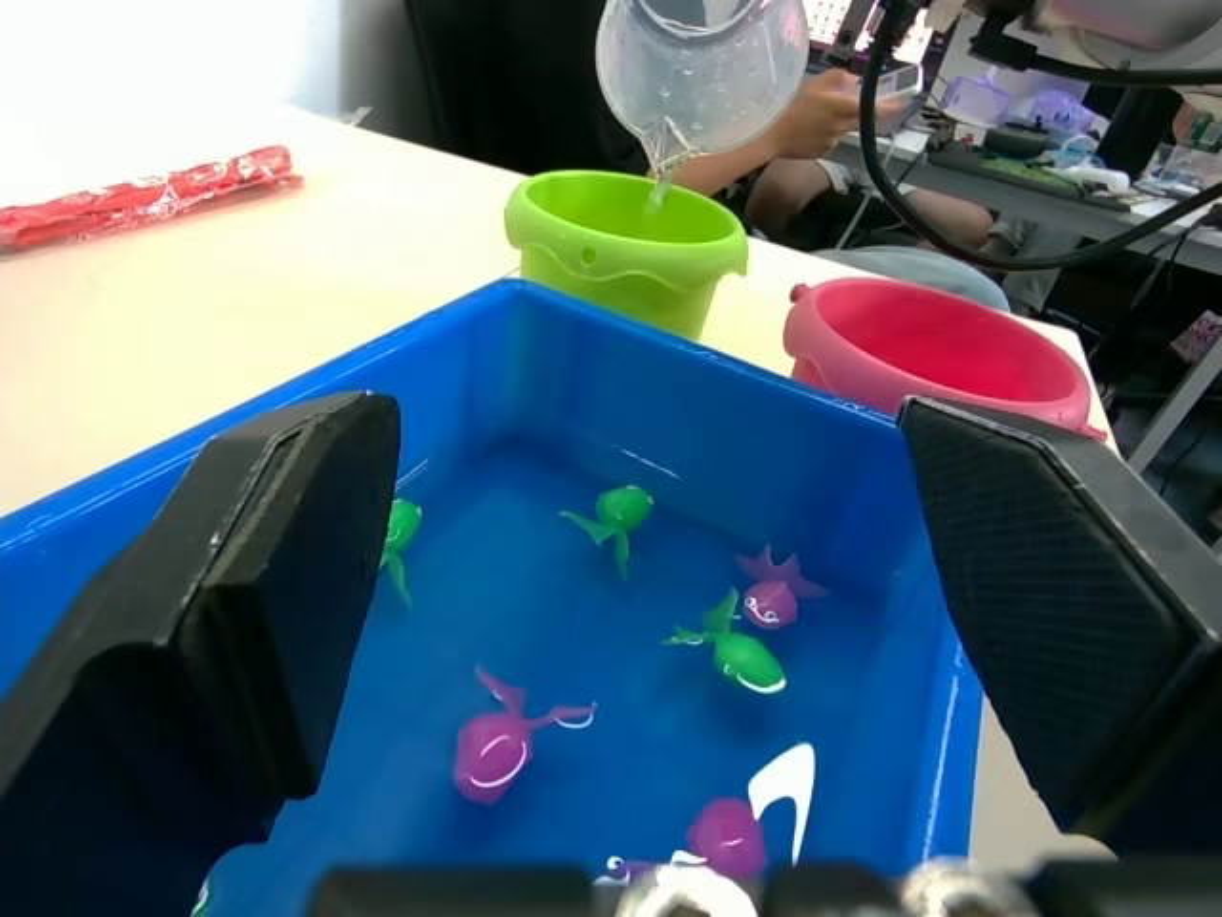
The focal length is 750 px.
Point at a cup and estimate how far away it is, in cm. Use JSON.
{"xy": [703, 67], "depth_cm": 34.9}
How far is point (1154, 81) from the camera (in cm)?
28.1
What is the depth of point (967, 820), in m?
0.119
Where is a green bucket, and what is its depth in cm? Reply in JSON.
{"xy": [627, 243], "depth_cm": 30.9}
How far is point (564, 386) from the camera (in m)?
0.291
